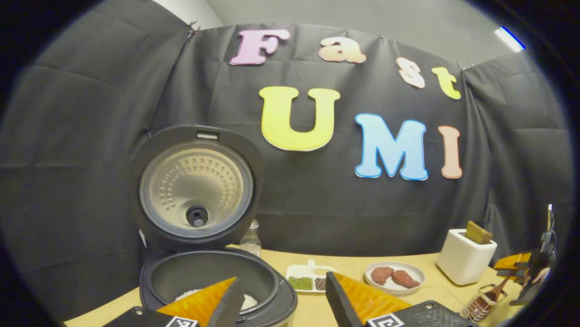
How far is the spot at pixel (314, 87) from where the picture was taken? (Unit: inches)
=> 36.5 in, roughly.
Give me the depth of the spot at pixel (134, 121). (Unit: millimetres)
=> It's about 697 mm away.
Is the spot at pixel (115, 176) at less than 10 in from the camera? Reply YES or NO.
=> NO
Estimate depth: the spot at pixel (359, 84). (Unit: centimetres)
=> The camera is 91.2 cm from the spot at pixel (359, 84).
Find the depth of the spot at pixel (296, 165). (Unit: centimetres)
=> 86.6 cm.
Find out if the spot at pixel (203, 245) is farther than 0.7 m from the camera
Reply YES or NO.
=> NO
